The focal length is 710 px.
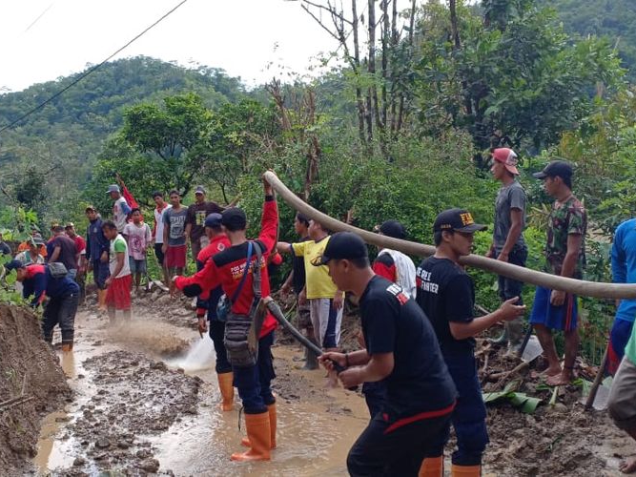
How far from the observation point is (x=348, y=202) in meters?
11.1

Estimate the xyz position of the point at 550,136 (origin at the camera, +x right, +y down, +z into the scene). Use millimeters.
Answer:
(3950, -1724, 12149)

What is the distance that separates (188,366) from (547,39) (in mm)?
7915

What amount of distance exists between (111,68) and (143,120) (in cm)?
4394

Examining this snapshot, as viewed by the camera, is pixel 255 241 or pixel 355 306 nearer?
pixel 255 241

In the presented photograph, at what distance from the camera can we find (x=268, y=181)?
6353mm

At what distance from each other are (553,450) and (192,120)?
56.5 ft

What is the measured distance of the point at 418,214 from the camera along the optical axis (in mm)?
10415

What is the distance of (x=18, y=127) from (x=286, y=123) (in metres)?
47.4

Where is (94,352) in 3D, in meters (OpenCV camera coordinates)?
(-3.39, 1.73, 10.82)

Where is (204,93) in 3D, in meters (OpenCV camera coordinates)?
(-6.67, -8.49, 41.93)

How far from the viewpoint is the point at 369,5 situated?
1396 cm

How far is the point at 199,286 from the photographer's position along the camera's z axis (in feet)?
19.7

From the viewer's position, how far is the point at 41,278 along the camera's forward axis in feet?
30.4

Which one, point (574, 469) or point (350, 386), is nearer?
point (350, 386)

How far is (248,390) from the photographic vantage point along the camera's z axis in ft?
19.6

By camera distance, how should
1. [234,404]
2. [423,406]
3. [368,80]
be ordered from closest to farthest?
[423,406], [234,404], [368,80]

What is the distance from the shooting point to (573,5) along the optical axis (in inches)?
1879

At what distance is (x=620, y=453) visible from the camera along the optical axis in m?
5.47

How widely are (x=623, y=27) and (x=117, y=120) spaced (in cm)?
3355

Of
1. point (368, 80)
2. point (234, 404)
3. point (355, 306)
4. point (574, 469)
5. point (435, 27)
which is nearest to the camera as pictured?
point (574, 469)

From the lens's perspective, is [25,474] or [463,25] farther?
[463,25]

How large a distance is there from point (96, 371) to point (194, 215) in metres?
3.95
